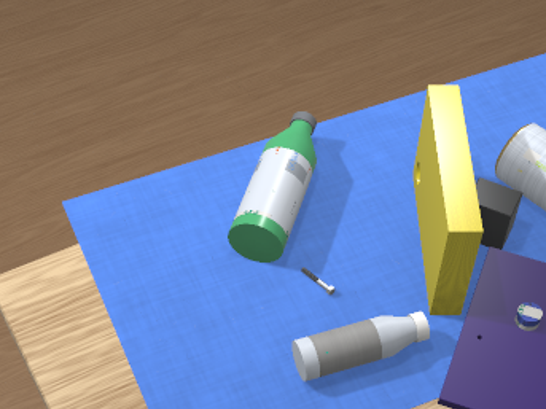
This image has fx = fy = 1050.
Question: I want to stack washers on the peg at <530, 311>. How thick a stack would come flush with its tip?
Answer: 1.6 cm

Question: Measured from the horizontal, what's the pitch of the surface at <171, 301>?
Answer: 0 deg

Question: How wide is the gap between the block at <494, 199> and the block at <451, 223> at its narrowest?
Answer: 0.9 cm

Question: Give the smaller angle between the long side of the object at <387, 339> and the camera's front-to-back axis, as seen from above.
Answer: 70 deg

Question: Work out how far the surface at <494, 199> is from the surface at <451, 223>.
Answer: 14.4 cm

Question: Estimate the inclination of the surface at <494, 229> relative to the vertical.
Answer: 0 deg

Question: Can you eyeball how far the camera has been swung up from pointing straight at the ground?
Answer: 41 deg

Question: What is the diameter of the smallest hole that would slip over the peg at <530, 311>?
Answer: 2.5 cm

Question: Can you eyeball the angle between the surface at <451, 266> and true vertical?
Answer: 0 deg

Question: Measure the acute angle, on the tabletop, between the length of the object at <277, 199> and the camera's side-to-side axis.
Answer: 73 deg

